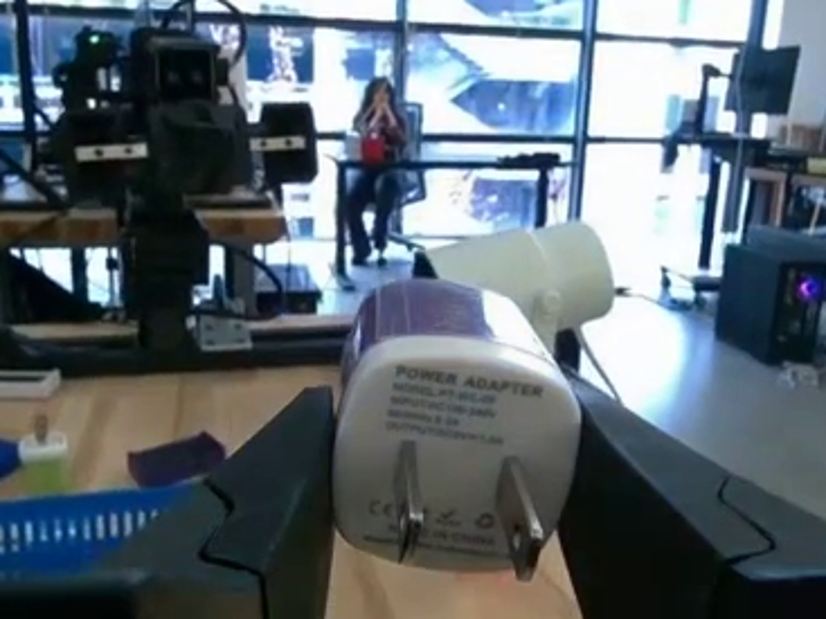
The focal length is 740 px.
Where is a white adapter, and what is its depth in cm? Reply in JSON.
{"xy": [458, 442], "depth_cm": 9.0}
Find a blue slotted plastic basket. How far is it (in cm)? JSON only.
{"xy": [16, 539], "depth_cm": 37.9}
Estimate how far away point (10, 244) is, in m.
1.599
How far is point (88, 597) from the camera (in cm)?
3.5
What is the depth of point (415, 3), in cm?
415.2
